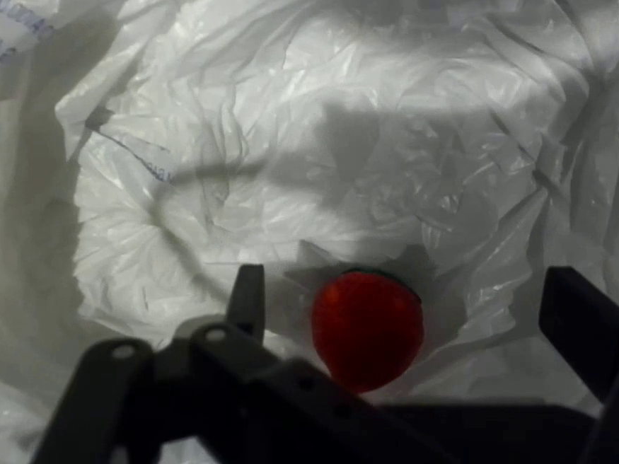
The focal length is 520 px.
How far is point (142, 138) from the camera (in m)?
0.206
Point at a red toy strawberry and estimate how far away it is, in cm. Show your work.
Position in the image: (368, 332)
Endpoints: (336, 277), (400, 375)
Apparent size = √((400 − 336)² + (375 − 277)²) = 117 px
True size ≈ 4.7 cm
Distance from the camera = focal length × true size ÷ apparent size = 520 × 4.7 ÷ 117 = 20.9 cm
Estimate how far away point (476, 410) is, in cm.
9.4
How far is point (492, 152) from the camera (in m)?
0.212
